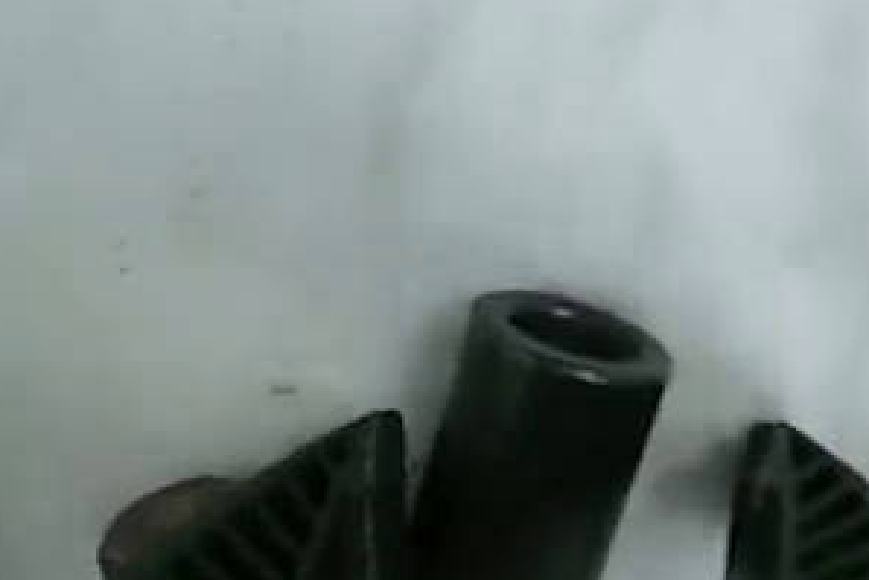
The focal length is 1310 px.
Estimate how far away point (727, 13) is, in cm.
12.3
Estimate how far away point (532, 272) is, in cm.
13.2
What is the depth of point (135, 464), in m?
0.14
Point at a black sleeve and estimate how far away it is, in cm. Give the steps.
Pixel: (526, 502)
Endpoints: (425, 475), (613, 538)
Size in pixels = √((613 − 425)² + (538 − 475)²) = 198 px
Real size ≈ 1.9 cm
Distance = focal length × real size ÷ size in pixels = 1310 × 1.9 ÷ 198 = 12.6 cm
